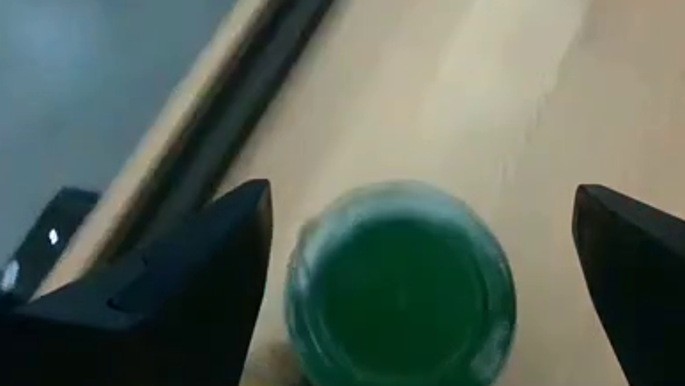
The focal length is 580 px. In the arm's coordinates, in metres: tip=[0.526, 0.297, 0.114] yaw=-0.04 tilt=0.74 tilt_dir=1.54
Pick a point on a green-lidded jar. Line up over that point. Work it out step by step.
Green-lidded jar: pixel (400, 301)
Going straight down, the gripper lands at: (409, 213)
Error right in the picture ≈ -0.002 m
Error up in the picture ≈ -0.017 m
Picture right, in the arm's axes = (cos(yaw), sin(yaw)) = (cos(-0.04), sin(-0.04)) = (0.999, -0.040)
Picture up, in the arm's axes = (-sin(yaw), cos(yaw)) = (0.040, 0.999)
Move = error right × picture right + error up × picture up = -0.002 × (0.999, -0.040) + (-0.017) × (0.040, 0.999) = (-0.003, -0.017) m
Goal = tip + move = (0.526, 0.297) + (-0.003, -0.017) = (0.523, 0.280) m
Length of the move = √((-0.003)² + (-0.017)²) = 0.017 m
Lined up before the move (within 0.02 m)? 0.017 < 0.02, so yes
